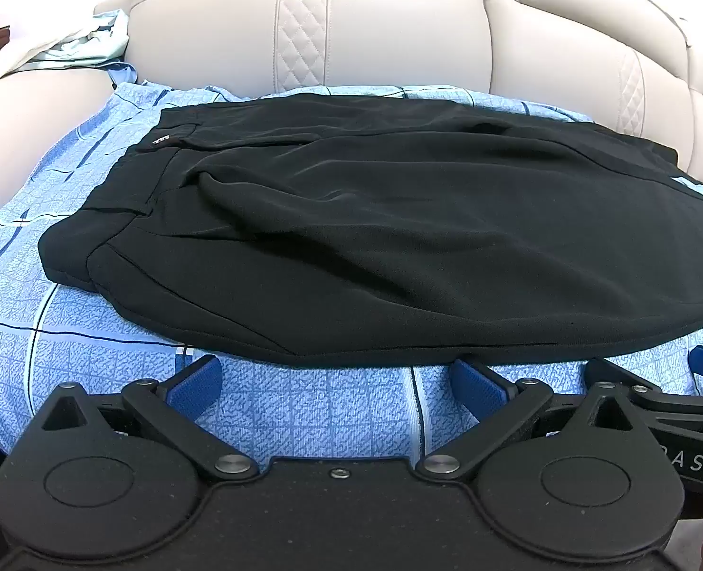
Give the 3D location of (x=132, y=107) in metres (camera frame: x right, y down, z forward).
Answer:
(-0.340, -0.277, 0.424)

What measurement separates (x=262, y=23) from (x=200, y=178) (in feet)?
1.409

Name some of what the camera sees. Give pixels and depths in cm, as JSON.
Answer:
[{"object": "blue patterned sheet", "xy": [317, 413], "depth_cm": 13.1}, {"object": "beige padded leather headboard", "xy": [388, 32], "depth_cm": 46.2}]

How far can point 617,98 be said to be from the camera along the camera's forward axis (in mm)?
483

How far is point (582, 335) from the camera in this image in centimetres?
14.5

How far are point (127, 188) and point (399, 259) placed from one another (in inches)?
7.57

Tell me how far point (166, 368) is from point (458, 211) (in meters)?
0.174

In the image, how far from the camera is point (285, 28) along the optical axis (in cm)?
44.8

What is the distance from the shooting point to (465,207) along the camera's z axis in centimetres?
20.1

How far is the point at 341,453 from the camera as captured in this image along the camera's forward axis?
0.397ft

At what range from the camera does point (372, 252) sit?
169 mm

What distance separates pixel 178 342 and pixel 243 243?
0.061m

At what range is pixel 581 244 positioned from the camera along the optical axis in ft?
0.614

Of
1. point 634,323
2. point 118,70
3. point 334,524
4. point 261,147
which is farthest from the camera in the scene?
point 118,70

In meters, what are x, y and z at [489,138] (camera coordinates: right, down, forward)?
(0.113, -0.118, 0.255)

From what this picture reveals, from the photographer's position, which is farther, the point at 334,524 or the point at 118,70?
the point at 118,70

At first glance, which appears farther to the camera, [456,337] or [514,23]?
[514,23]

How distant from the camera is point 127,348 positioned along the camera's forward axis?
0.144 meters
